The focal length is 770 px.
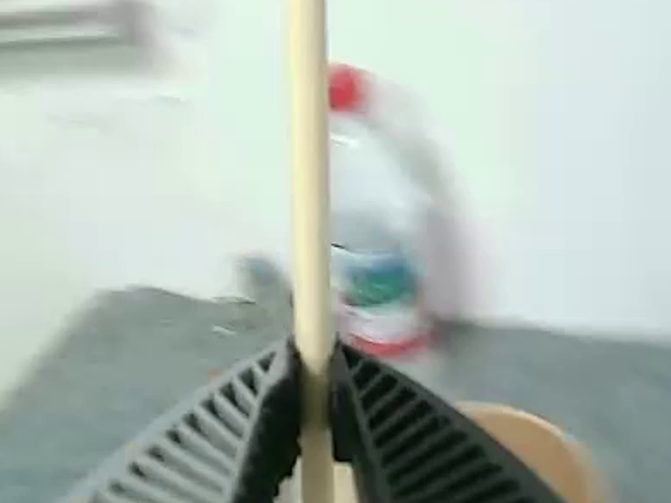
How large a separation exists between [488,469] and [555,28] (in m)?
0.412

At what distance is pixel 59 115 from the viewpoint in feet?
2.027

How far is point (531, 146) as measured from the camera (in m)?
0.502

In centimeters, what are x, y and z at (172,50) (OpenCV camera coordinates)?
(-11.6, -14.3, 55.1)

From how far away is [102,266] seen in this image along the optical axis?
69.5 cm

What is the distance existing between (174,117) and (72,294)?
23.4 cm

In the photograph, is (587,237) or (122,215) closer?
(587,237)

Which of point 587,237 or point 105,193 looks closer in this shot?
point 587,237

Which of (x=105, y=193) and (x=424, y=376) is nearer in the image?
(x=424, y=376)

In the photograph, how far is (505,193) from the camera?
526mm

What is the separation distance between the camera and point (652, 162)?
1.576 ft

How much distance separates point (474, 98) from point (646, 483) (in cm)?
25.4

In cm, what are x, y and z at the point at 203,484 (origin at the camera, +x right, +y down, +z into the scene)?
(-1.5, 2.7, 9.3)

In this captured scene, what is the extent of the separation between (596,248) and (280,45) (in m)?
0.256

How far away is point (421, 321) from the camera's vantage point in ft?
1.689

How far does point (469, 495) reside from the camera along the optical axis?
91 millimetres

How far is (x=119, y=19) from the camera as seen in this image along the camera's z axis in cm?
52.6
